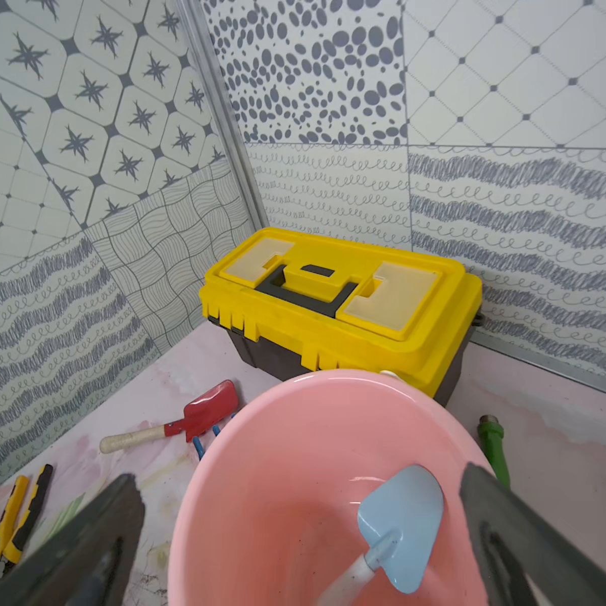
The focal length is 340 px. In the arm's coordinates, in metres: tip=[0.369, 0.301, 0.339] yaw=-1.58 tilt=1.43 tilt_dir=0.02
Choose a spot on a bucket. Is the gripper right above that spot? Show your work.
Bucket: pixel (334, 430)
Going straight down, the gripper lands: below the image
Gap right in the image ≈ -0.009 m
Gap up in the image ≈ 0.149 m
Image right, in the arm's axes = (cos(yaw), sin(yaw)) = (cos(-1.58), sin(-1.58)) = (-0.009, -1.000)
Image up, in the arm's axes = (-sin(yaw), cos(yaw)) = (1.000, -0.009)
Move = gap right * image right + gap up * image up = -0.009 * (-0.009, -1.000) + 0.149 * (1.000, -0.009) = (0.149, 0.008) m
Target = tip + move = (0.369, 0.301) + (0.149, 0.008) = (0.518, 0.309) m
Length of the move = sqrt(0.149^2 + 0.008^2) = 0.149 m
Lined up (within 0.02 m)? 0.149 >= 0.02, so no
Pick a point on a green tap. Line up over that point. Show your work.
Green tap: pixel (489, 430)
Going straight down, the gripper lands: below the image
Gap right in the image ≈ 0.158 m
Gap up in the image ≈ 0.191 m
Image right, in the arm's axes = (cos(yaw), sin(yaw)) = (cos(-1.58), sin(-1.58)) = (-0.009, -1.000)
Image up, in the arm's axes = (-sin(yaw), cos(yaw)) = (1.000, -0.009)
Move = gap right * image right + gap up * image up = 0.158 * (-0.009, -1.000) + 0.191 * (1.000, -0.009) = (0.190, -0.160) m
Target = tip + move = (0.369, 0.301) + (0.190, -0.160) = (0.559, 0.141) m
Length of the move = sqrt(0.190^2 + (-0.160)^2) = 0.248 m
Lined up before the move (within 0.02 m)? 0.248 >= 0.02, so no
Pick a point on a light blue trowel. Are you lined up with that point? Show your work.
Light blue trowel: pixel (401, 512)
Going straight down, the gripper lands: below the image
Gap right in the image ≈ 0.038 m
Gap up in the image ≈ 0.088 m
Image right, in the arm's axes = (cos(yaw), sin(yaw)) = (cos(-1.58), sin(-1.58)) = (-0.009, -1.000)
Image up, in the arm's axes = (-sin(yaw), cos(yaw)) = (1.000, -0.009)
Move = gap right * image right + gap up * image up = 0.038 * (-0.009, -1.000) + 0.088 * (1.000, -0.009) = (0.088, -0.039) m
Target = tip + move = (0.369, 0.301) + (0.088, -0.039) = (0.457, 0.262) m
Length of the move = sqrt(0.088^2 + (-0.039)^2) = 0.096 m
Lined up (within 0.02 m)? 0.096 >= 0.02, so no
